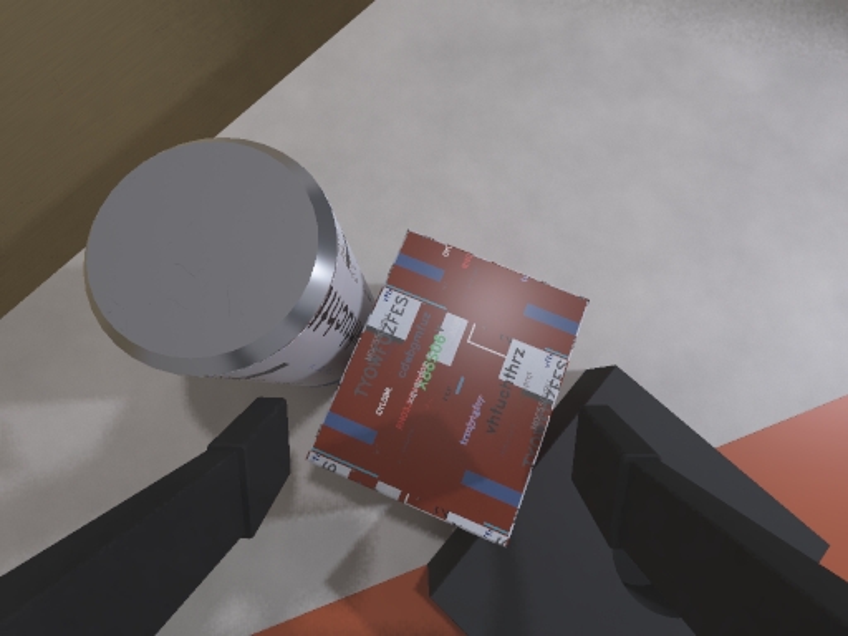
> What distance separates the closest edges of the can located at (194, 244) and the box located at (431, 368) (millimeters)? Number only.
4
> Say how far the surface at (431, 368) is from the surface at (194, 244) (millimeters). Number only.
81
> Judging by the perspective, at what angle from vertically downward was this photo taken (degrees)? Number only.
11
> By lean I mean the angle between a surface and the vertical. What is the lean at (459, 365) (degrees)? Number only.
90
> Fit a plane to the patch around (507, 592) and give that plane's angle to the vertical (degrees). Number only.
90
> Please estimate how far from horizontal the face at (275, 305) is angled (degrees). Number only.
0
